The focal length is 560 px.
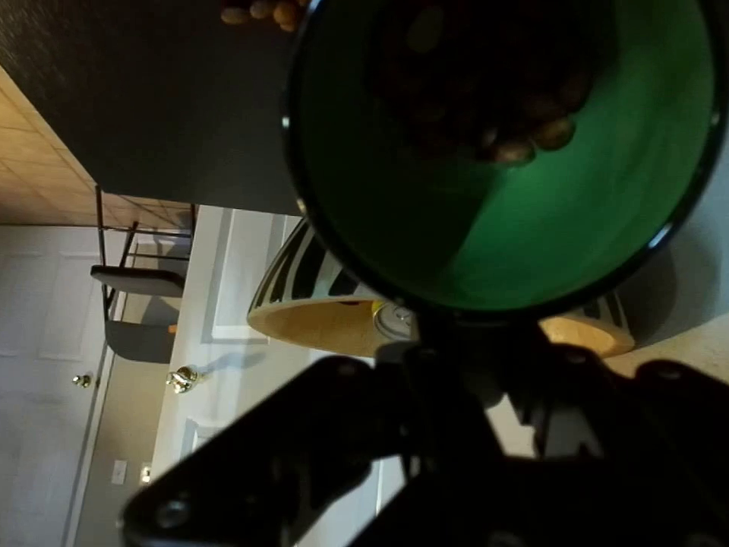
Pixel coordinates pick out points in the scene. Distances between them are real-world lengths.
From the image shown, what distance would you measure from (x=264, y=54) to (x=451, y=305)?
293 millimetres

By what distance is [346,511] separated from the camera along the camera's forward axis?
1.049 metres

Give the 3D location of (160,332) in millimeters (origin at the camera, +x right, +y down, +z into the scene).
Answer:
(-1087, 314, 2968)

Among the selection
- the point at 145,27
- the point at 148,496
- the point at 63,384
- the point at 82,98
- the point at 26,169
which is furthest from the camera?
the point at 63,384

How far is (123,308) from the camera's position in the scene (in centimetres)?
321.1

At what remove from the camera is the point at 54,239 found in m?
3.597

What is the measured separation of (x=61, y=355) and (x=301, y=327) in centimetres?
341.0

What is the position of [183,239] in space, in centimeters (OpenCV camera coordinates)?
(-107.2, -20.0, 329.6)

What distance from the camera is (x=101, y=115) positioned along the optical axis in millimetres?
467

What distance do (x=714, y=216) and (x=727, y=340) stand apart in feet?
0.264

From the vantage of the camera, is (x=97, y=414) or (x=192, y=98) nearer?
(x=192, y=98)

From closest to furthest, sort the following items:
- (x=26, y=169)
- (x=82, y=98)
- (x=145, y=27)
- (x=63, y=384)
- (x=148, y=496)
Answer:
1. (x=148, y=496)
2. (x=145, y=27)
3. (x=82, y=98)
4. (x=26, y=169)
5. (x=63, y=384)

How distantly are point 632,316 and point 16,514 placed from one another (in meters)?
3.747

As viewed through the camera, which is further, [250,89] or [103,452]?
[103,452]

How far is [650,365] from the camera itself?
12.5 centimetres

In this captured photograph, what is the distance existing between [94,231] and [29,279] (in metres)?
0.511

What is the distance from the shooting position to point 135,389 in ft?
10.706

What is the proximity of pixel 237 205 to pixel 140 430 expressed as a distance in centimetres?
296.9

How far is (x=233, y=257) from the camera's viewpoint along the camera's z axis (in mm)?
1479

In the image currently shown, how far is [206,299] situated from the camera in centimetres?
145.7

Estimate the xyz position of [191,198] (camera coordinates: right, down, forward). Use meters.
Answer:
(-0.194, -0.084, 0.627)

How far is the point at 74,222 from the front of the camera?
342.0 cm
